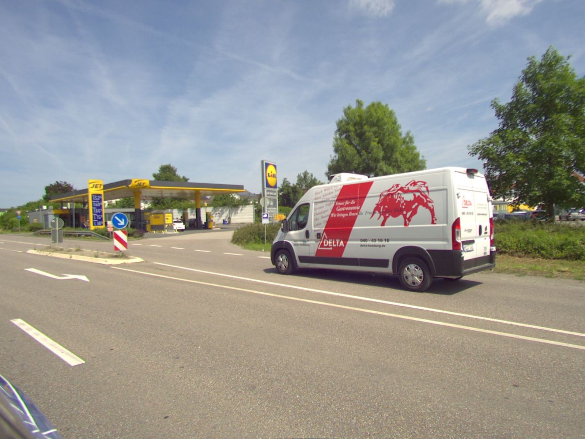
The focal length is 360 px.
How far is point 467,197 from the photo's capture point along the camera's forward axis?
6.57 meters

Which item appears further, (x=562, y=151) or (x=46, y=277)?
(x=562, y=151)

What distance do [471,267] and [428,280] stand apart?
2.24 meters

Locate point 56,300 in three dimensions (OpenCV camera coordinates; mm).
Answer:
(-4669, 1562, 7453)

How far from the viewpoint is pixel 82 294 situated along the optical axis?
320 inches

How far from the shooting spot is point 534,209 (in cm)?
745

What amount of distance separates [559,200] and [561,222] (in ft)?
5.91

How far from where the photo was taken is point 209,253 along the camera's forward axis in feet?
63.3

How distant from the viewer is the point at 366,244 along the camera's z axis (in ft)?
27.0

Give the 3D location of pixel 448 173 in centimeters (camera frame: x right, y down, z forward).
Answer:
(301, -86, 692)

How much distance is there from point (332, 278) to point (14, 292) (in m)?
7.35

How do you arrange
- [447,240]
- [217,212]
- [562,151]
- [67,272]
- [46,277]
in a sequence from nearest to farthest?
[447,240] → [46,277] → [67,272] → [562,151] → [217,212]

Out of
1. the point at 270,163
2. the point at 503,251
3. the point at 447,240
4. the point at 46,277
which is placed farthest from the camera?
the point at 270,163

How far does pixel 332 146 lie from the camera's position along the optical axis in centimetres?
2064

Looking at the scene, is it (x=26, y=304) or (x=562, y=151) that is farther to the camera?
(x=562, y=151)

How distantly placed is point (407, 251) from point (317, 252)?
2.50 m

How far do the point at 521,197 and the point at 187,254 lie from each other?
50.0ft

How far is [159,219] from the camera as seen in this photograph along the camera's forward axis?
42.7 m

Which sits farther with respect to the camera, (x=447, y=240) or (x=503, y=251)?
(x=447, y=240)

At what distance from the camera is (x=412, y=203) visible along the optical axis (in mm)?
7394

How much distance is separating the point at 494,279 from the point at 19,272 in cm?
1374

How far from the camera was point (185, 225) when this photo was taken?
56.1 meters

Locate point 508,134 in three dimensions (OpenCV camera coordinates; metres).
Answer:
(11.04, -4.20, 18.14)
